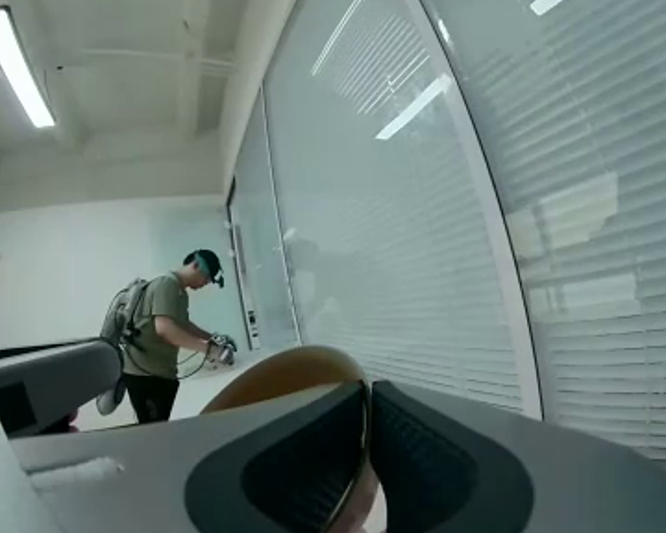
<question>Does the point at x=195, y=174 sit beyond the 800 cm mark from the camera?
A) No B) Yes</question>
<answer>A)</answer>
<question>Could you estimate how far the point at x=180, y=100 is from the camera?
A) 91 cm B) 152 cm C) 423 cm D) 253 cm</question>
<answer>D)</answer>
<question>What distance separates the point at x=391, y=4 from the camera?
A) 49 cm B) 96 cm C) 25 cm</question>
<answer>A)</answer>
